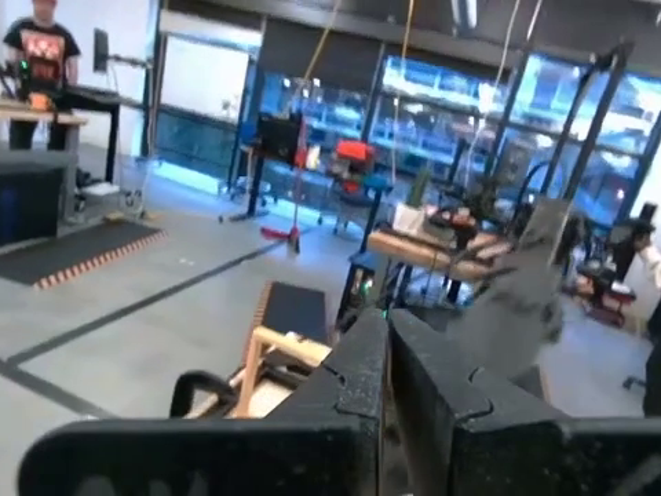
The 3D distance between the spot at pixel [146, 230] and the spot at pixel [167, 218] comes to 1.6 feet.
The picture puts the spot at pixel [146, 230] at a depth of 12.9 feet.
In the real scene, the spot at pixel [397, 115] and the spot at pixel [280, 97] are separated by 4.4 feet, point to point.
